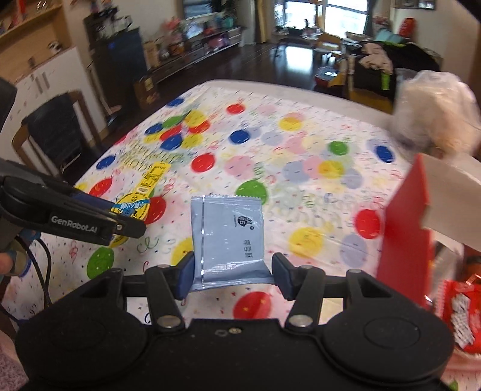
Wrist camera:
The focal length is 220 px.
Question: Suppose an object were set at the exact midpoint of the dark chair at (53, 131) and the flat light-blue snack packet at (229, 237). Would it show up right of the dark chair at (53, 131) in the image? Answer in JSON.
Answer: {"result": "yes"}

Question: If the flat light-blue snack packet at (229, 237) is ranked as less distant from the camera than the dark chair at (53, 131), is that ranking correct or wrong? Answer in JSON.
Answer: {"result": "correct"}

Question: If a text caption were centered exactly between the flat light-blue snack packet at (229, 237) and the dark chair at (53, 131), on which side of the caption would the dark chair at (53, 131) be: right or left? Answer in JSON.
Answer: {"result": "left"}

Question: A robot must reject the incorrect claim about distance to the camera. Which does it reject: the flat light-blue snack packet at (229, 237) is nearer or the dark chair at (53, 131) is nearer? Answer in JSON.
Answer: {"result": "the dark chair is nearer"}

